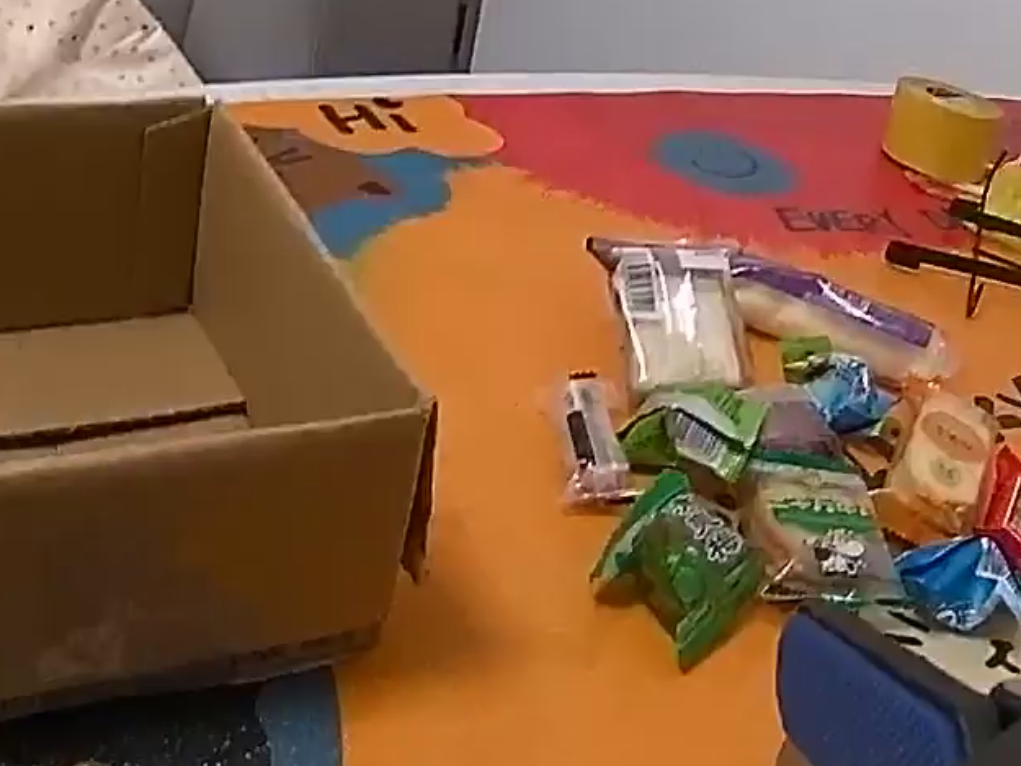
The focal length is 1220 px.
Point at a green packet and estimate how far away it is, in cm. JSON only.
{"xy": [691, 562], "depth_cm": 38.0}
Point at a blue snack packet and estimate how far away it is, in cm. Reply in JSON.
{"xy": [954, 577], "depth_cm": 39.5}
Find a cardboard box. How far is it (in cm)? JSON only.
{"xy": [111, 407], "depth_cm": 44.2}
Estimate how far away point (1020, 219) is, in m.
0.70
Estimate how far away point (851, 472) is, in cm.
46.1
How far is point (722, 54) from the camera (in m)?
1.65
